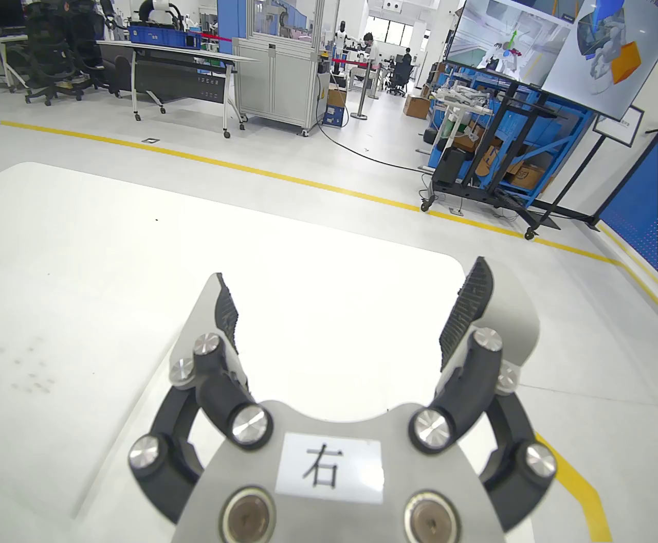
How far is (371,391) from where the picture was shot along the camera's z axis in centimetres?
28.3

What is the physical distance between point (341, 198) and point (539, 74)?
5.119 ft

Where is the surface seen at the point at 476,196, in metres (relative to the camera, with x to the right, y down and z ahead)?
(1.268, -0.535, 2.167)

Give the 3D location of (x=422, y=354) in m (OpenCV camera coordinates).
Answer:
(0.120, 0.131, 0.329)

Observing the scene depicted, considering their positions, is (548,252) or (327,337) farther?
(548,252)

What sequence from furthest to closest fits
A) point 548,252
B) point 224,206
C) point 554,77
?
point 548,252
point 554,77
point 224,206

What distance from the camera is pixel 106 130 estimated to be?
7.123 feet

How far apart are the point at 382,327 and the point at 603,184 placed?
344.3 cm

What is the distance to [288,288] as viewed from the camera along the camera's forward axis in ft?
1.203

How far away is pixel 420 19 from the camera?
480.9 centimetres

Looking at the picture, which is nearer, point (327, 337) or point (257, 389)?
point (257, 389)

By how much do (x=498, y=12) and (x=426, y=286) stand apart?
197.2 cm

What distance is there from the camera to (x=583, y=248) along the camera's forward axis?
2.109m

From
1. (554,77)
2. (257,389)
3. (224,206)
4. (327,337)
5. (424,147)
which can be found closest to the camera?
(257,389)

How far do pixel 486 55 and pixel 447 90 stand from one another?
1.073 metres

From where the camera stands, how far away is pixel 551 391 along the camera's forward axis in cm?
104.3

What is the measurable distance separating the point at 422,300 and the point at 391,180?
7.179 feet

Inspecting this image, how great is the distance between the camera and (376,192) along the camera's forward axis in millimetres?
2177

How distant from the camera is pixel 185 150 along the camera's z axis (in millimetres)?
2127

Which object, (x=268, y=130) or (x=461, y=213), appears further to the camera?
(x=268, y=130)

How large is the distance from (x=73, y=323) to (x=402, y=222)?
1.867 m

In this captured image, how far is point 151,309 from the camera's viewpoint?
302mm

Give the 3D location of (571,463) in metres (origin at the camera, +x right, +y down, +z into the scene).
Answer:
(0.909, 0.798, 0.830)
